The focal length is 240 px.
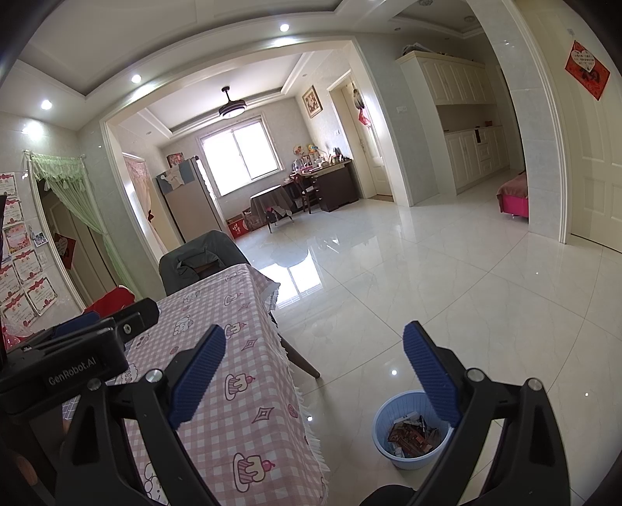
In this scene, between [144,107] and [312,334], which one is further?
[144,107]

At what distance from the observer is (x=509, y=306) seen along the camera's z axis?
0.99 m

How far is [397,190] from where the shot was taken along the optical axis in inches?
121.32

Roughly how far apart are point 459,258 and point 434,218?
0.96m

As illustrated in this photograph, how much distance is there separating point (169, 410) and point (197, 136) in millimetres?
5492

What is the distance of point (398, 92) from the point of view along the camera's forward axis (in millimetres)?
2481

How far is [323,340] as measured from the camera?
54.39 inches

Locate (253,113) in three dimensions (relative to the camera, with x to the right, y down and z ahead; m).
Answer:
(-1.322, -3.265, 4.469)

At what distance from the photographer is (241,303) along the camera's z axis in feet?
1.76

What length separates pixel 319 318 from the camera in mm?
1590

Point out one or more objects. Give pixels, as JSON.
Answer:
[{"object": "bin", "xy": [393, 452]}]

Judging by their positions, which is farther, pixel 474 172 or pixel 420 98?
pixel 474 172

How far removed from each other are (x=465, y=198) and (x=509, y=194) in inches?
40.83

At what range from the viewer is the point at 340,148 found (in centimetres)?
405.9

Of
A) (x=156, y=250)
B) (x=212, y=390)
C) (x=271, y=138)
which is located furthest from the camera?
(x=271, y=138)

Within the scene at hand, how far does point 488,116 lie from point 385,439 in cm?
504.6

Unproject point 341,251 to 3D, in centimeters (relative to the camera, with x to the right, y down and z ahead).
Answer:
(29.9, -10.1, 245.1)

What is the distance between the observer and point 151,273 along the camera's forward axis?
2154mm
